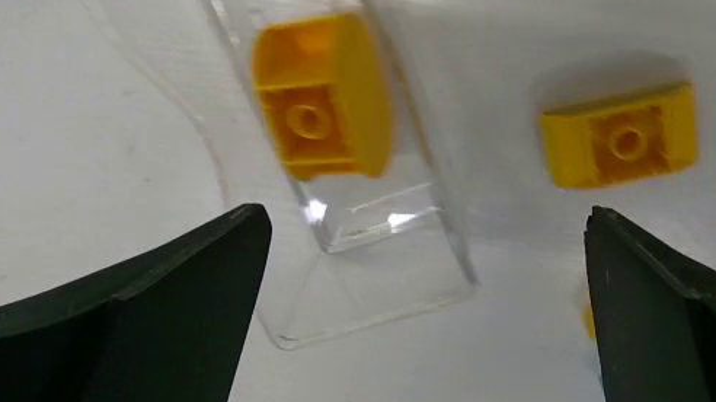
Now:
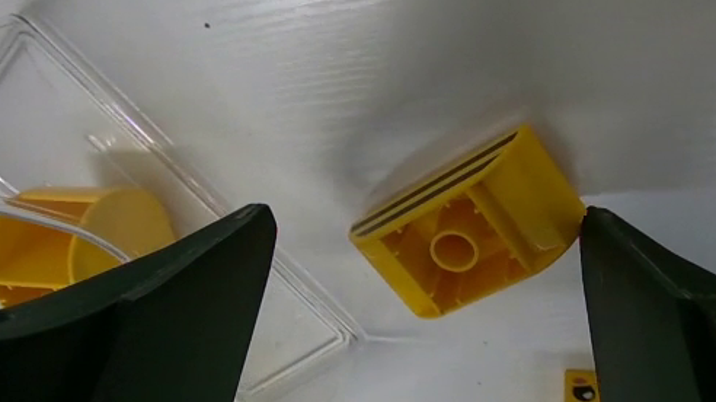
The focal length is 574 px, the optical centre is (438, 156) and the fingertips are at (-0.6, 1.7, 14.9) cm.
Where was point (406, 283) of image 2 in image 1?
[574, 159]
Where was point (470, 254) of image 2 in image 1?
[636, 148]
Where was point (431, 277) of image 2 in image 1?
[600, 157]
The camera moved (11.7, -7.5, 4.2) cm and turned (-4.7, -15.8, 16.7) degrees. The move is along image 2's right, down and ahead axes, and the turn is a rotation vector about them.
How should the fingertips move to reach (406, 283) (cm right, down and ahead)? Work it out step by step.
Same point in image 1: (574, 159)
Lens distortion: small
With the camera's turn undone = (574, 159) rotated by (4.7, 15.8, -16.7) degrees = (744, 41)
Parallax in x = 744 - 406 = 338 px
Pixels from centre = 744 - 438 = 306 px
Depth = (focal length · move right - pixels from centre · move ahead) / parallax = (574 · 11.7 - 306 · 4.2) / 338 = (6715.8 - 1285.2) / 338 = 5430.6 / 338 = 16.1 cm
Right of the camera = (x - centre x) · depth / focal length = (406 - 438) · 16.1 / 574 = -0.9 cm
Down from the camera = (y - centre y) · depth / focal length = (283 - 156) · 16.1 / 574 = 3.6 cm
Offset = (right, down, depth) - fingertips = (-0.9, 3.6, 16.1) - (-0.6, 1.7, 14.9) = (-0.3, 1.9, 1.2) cm
Between the fingers? no
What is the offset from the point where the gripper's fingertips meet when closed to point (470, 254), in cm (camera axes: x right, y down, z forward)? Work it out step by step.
Same point in image 1: (636, 148)
Lens distortion: small
With the camera's turn undone = (636, 148) rotated by (4.7, 15.8, -16.7) degrees = (817, 5)
Parallax in x = 817 - 470 = 347 px
Pixels from centre = 817 - 438 = 379 px
Depth = (focal length · move right - pixels from centre · move ahead) / parallax = (574 · 11.7 - 379 · 4.2) / 347 = (6715.8 - 1591.8) / 347 = 5124 / 347 = 14.8 cm
Right of the camera = (x - centre x) · depth / focal length = (470 - 438) · 14.8 / 574 = 0.8 cm
Down from the camera = (y - centre y) · depth / focal length = (254 - 156) · 14.8 / 574 = 2.5 cm
Offset = (right, down, depth) - fingertips = (0.8, 2.5, 14.8) - (-0.6, 1.7, 14.9) = (1.4, 0.8, -0.1) cm
Between the fingers? yes
